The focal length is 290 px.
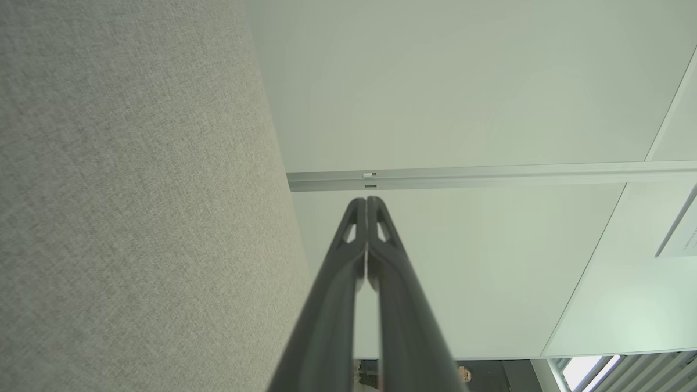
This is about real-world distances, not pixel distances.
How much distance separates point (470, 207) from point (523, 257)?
0.25m

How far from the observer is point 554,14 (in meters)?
0.53

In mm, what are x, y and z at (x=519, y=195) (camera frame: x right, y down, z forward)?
(457, -1, 739)

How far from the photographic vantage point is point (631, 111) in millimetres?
607

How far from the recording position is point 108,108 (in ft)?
0.48

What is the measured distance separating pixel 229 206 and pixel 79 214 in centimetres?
12.7

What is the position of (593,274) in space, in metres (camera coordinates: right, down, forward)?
(0.770, 0.249, 0.849)

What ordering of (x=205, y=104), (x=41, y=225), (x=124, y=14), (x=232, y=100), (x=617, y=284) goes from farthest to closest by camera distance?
(x=617, y=284), (x=232, y=100), (x=205, y=104), (x=124, y=14), (x=41, y=225)

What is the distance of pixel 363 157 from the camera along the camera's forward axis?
2.463 ft

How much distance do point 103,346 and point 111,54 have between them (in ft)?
0.50

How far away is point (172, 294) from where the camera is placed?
0.19 metres

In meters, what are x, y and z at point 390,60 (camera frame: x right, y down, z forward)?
(0.092, -0.298, 0.615)

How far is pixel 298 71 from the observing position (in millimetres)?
653

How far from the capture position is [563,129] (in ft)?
2.11

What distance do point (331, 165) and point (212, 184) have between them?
55.5 centimetres

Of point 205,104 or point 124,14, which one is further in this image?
point 205,104

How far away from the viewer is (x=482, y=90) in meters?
0.62

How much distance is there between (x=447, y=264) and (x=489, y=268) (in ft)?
0.43

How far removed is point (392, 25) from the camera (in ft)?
1.90

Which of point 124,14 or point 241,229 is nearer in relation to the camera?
point 124,14

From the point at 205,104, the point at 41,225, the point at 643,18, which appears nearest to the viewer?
the point at 41,225

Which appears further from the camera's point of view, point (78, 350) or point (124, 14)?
point (124, 14)
